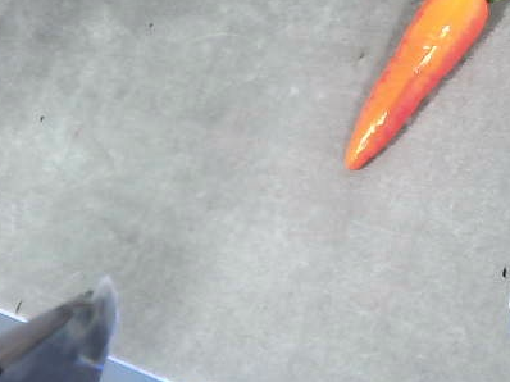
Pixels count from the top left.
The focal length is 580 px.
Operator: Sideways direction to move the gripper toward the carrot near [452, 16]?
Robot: Right
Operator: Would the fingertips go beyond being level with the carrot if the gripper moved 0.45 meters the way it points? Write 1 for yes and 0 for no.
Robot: 1
